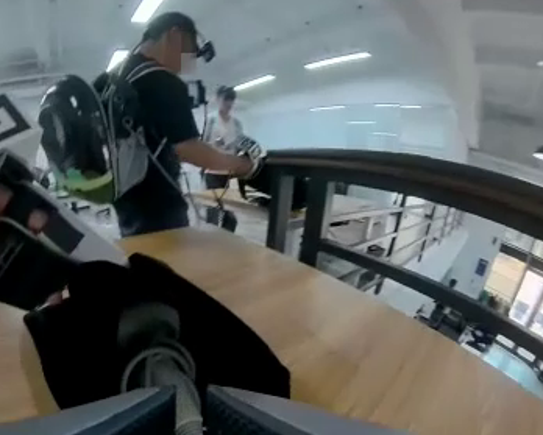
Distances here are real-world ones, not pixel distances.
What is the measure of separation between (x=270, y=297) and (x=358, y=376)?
0.615 ft

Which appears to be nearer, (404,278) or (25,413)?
(25,413)

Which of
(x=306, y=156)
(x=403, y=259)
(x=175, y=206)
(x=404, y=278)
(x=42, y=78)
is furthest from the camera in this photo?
(x=42, y=78)

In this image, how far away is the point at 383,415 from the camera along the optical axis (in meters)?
0.193

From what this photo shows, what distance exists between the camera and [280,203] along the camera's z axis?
0.747m

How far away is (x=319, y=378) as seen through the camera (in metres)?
0.234

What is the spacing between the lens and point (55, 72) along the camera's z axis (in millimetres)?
3551

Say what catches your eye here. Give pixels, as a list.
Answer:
- grey-white cord (181, 431)

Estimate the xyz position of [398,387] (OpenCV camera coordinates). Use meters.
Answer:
(0.163, 0.182, 0.233)

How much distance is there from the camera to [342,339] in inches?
12.10

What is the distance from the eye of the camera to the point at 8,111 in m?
0.100

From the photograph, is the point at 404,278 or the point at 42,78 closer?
the point at 404,278

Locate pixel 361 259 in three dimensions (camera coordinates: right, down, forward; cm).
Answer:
(21.6, 9.3, 57.3)

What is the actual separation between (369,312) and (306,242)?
0.313m

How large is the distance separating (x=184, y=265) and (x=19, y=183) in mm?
388

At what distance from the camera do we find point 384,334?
0.328 meters

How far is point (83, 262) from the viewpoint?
5.01 inches

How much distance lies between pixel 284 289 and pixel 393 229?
1550mm
